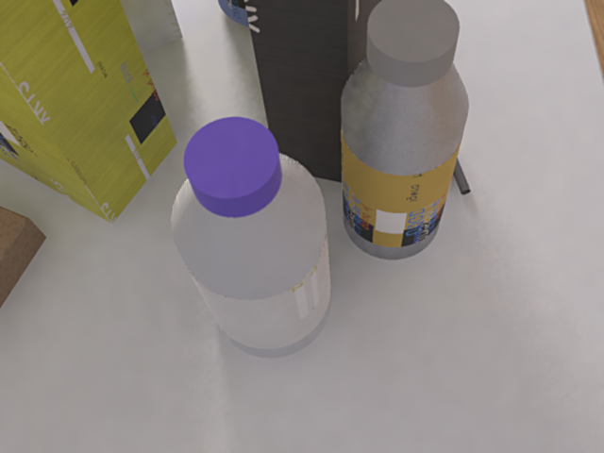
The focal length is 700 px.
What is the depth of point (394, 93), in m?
0.239
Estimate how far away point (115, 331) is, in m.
0.334
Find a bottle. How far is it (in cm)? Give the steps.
Pixel: (402, 127)
Edges: (342, 129), (463, 129)
Size in pixels = 463 - 342 = 121 px
Actual size ≈ 4.5 cm
Distance = focal length × actual size / size in pixels = 700 × 4.5 / 121 = 26.0 cm
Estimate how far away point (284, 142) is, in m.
0.340
